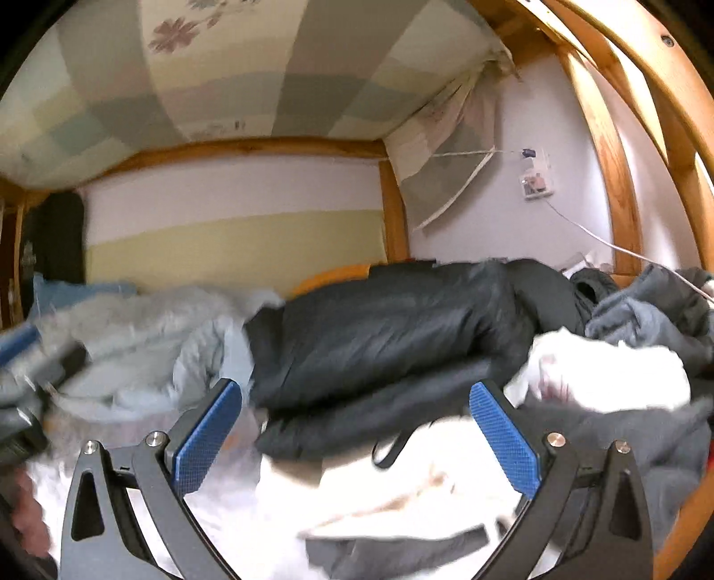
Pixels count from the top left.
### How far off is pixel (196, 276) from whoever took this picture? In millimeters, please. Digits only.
984

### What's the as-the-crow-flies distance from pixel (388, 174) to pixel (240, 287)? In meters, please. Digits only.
0.866

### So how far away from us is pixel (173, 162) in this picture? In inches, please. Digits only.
34.6

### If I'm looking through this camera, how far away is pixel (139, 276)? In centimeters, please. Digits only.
88.2

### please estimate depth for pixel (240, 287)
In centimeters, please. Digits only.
100.1

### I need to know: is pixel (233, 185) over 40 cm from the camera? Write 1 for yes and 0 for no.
1

